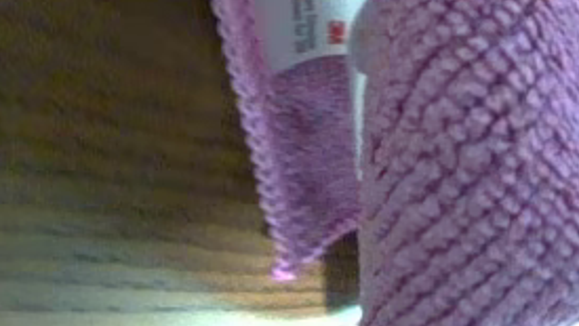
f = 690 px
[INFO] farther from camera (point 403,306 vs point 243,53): point 243,53
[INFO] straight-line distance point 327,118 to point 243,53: 0.02 m
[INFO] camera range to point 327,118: 0.11 m
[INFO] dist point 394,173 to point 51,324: 0.05 m
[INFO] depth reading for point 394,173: 0.07 m
